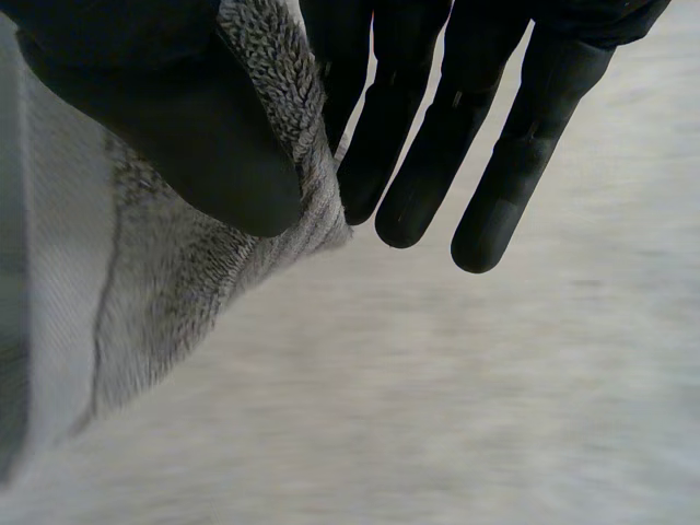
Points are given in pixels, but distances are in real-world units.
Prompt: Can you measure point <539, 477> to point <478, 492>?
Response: 3.9 inches.

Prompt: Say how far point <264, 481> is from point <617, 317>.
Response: 22.3 inches.

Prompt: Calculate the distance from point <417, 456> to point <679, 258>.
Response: 20.5 inches.

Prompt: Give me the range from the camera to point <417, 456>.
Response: 23.2 inches.

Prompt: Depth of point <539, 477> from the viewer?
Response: 24.6 inches.

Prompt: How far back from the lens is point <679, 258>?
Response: 26.7 inches.

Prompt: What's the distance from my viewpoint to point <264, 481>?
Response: 21.6 inches.

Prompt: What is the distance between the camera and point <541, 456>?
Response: 24.7 inches.

